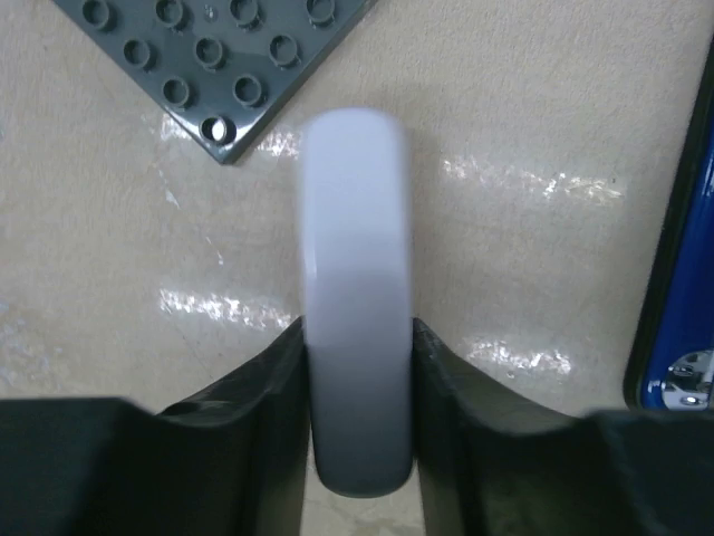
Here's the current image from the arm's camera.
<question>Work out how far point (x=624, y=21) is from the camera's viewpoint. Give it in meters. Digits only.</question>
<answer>0.133</answer>
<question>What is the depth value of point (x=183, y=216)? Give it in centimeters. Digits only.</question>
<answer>15.5</answer>
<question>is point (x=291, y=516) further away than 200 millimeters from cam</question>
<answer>no</answer>
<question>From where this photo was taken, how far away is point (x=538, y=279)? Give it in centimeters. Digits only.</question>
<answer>15.3</answer>
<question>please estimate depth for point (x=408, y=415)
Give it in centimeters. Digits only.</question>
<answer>11.8</answer>
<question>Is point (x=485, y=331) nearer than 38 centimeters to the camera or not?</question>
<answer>yes</answer>
